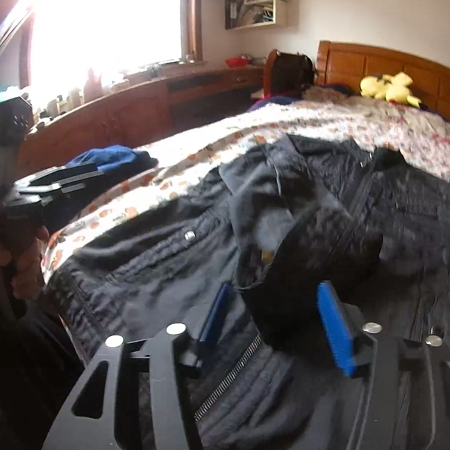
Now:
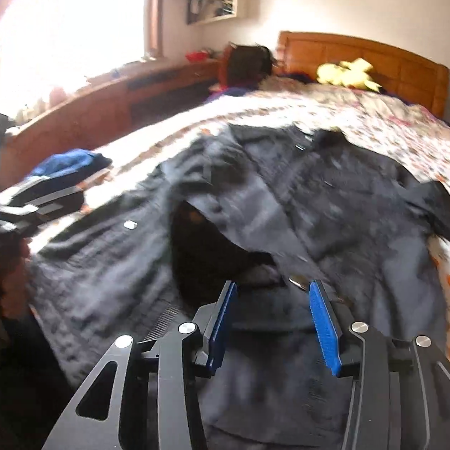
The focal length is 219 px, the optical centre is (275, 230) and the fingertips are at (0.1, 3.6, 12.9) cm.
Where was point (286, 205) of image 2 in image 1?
[364, 226]
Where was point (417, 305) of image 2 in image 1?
out of view
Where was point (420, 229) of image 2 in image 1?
out of view
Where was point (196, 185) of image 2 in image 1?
[268, 197]
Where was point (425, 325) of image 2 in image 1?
out of view
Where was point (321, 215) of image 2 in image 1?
[398, 240]
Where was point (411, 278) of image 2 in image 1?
out of view
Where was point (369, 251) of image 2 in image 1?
[445, 278]
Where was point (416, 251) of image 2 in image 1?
out of view
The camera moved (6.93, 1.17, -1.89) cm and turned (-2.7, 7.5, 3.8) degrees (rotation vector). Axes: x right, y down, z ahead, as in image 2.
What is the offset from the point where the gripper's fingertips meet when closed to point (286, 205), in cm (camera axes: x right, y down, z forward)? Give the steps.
Match in image 1: (364, 226)
Lens distortion: too large to triangulate
Depth by eye ≈ 32.4 cm
Right of the camera = (x - centre x) × depth / focal length = (286 - 275) × 32.4 / 219 = 1.6 cm
Down from the camera = (y - centre y) × depth / focal length = (205 - 230) × 32.4 / 219 = -3.7 cm
From the fingertips = (right, down, depth) - fingertips = (1.6, -3.7, 32.4) - (0.1, 3.6, 12.9) = (1.5, -7.3, 19.5) cm
Would the fingertips close on that exact spot? no
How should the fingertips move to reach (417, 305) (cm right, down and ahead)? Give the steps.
Match in image 1: out of view, so can't triangulate
Depth by eye ≈ 17.6 cm
Right of the camera ≈ 14.3 cm
Down from the camera ≈ 7.5 cm
From the fingertips = (right, down, depth) - fingertips = (14.3, 7.5, 17.6) - (0.1, 3.6, 12.9) = (14.2, 3.9, 4.7) cm
Would the fingertips close on that exact spot? no
